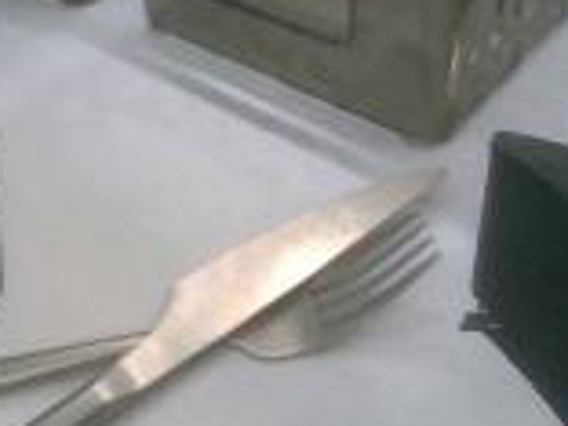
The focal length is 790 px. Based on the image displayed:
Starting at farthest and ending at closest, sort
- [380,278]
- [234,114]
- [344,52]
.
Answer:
1. [234,114]
2. [344,52]
3. [380,278]

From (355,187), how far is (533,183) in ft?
0.602

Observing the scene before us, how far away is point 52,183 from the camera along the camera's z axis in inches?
11.17

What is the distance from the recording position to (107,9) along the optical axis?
14.39 inches

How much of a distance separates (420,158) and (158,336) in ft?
0.370

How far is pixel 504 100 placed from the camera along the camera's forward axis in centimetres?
30.3

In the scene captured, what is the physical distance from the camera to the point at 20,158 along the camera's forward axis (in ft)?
0.966

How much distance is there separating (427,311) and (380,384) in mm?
28

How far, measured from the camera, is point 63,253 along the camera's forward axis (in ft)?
0.854

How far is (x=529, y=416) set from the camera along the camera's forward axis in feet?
0.715

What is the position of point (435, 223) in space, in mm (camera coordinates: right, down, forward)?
(47, 3, 264)

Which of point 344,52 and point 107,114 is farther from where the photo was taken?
point 107,114

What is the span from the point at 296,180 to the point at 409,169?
0.127 feet

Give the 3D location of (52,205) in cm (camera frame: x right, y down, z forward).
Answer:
(-8.3, -0.2, 27.6)

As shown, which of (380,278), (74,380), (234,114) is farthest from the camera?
(234,114)

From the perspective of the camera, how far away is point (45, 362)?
0.229 metres

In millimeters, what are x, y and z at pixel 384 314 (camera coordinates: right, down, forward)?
(28, 29, 241)

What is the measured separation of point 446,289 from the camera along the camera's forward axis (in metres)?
0.246

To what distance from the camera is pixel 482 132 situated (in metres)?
0.293

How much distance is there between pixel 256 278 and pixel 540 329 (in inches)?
5.97

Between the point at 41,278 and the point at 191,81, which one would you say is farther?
the point at 191,81

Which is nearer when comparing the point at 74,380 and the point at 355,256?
the point at 74,380

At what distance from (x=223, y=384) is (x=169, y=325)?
24 mm
